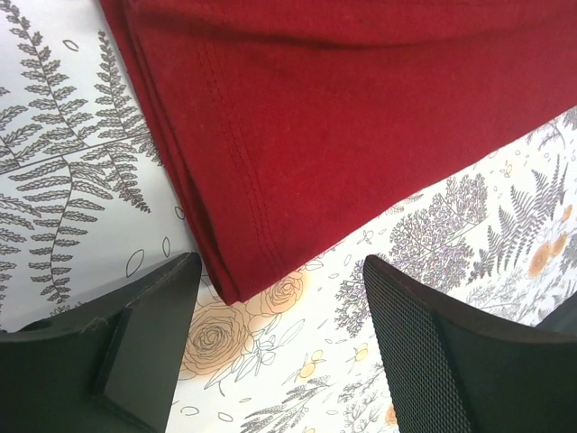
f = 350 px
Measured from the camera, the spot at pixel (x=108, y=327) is 3.0 inches away.
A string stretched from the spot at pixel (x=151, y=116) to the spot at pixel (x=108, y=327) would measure 3.0 inches.
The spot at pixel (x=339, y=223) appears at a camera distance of 7.2 inches.
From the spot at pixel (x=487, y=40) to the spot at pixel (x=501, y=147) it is 3.1 inches.
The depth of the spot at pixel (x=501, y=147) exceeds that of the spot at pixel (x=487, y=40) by 1.7 inches.
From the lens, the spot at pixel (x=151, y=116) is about 4.9 inches away.
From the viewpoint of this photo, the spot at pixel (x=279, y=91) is 5.7 inches away.
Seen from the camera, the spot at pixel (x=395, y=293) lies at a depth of 4.2 inches.
